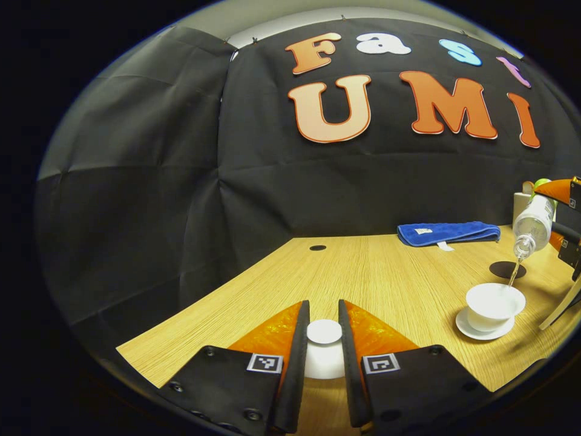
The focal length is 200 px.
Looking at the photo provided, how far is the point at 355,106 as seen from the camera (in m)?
0.555

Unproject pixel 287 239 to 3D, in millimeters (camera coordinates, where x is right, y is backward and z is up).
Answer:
(-13, -794, -100)

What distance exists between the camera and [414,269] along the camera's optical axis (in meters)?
0.368

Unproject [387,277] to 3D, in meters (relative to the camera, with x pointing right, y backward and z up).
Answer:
(0.208, -0.365, -0.150)

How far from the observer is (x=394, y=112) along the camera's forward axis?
0.509m

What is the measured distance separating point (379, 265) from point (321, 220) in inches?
13.00

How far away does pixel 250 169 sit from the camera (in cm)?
71.5

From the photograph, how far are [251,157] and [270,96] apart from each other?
30.7cm

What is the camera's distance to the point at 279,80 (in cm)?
62.1

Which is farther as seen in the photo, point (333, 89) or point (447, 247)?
point (333, 89)

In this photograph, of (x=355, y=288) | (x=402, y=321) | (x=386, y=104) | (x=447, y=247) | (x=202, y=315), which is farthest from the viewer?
(x=386, y=104)

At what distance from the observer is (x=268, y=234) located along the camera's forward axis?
77.5 centimetres

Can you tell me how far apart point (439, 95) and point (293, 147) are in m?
0.612

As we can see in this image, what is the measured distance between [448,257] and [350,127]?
1.868 feet

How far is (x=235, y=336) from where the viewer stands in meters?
0.233

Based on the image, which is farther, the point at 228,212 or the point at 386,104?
the point at 228,212

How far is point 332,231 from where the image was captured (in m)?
0.727
